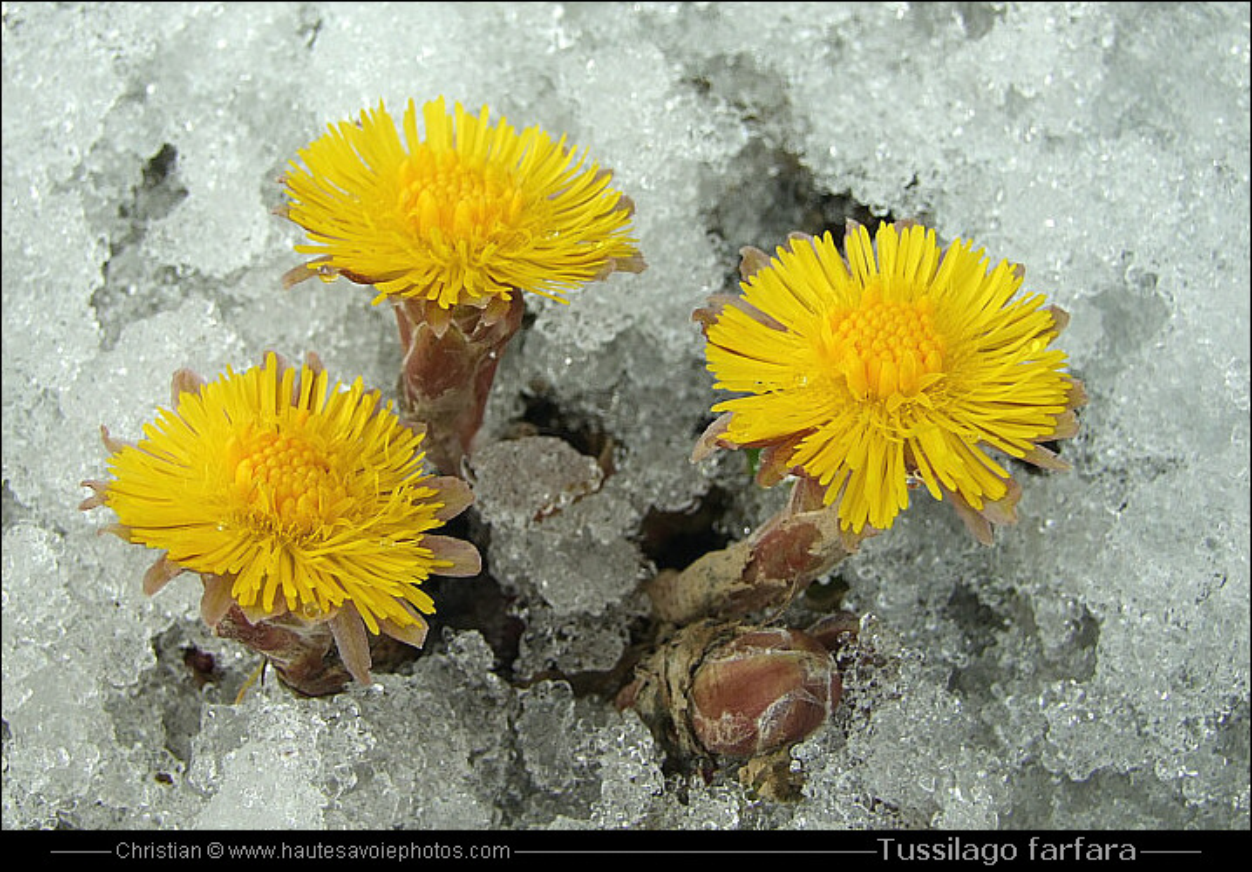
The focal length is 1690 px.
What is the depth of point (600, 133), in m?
0.167
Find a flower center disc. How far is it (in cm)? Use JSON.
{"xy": [884, 347], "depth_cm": 12.1}
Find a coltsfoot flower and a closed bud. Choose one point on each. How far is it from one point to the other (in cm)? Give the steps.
Coltsfoot flower: pixel (288, 515), depth: about 12.1 cm
Closed bud: pixel (734, 689), depth: about 13.0 cm
Difference across the image: about 3.5 cm
Depth difference = 13.0 - 12.1 = 0.9 cm
Straight-line distance = sqrt(difference across the image^2 + depth difference^2) = sqrt(3.5^2 + 0.9^2) = 3.6 cm
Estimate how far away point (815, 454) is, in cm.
12.0
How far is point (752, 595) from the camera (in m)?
0.141
